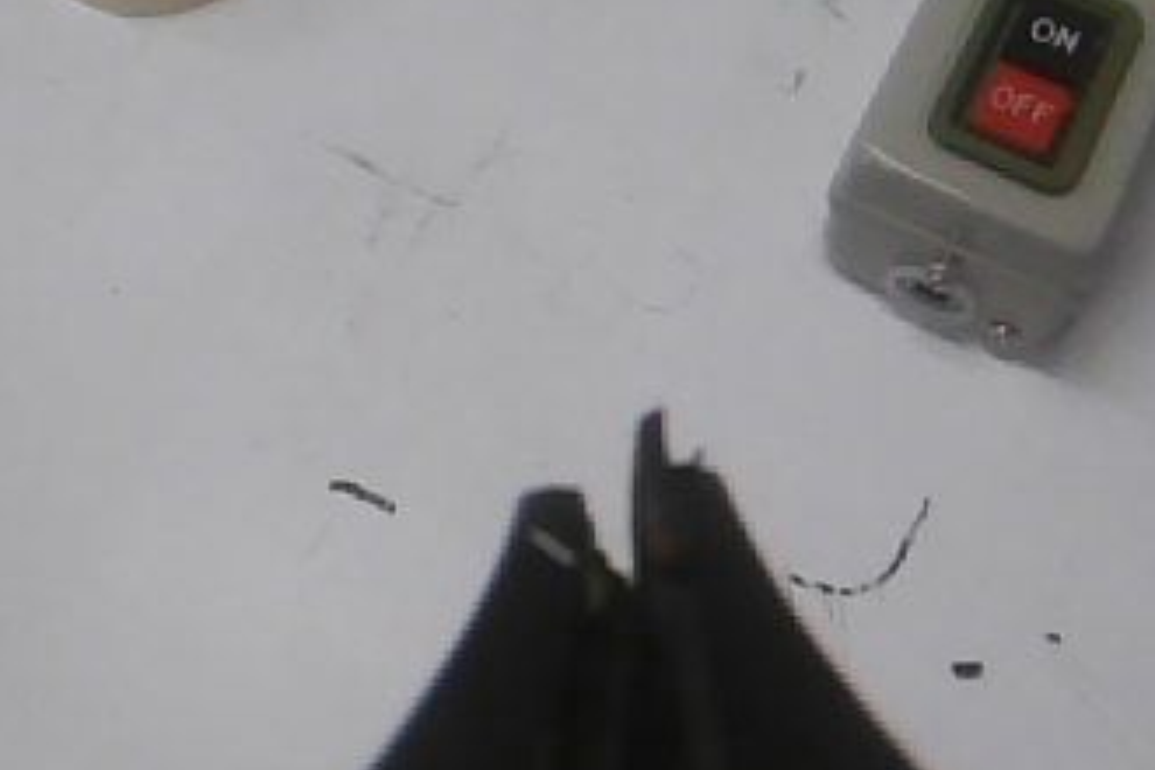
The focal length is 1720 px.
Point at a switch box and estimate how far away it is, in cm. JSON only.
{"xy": [981, 183], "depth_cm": 35.3}
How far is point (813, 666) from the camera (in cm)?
8.7
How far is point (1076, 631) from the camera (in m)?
0.358
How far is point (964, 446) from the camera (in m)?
0.378
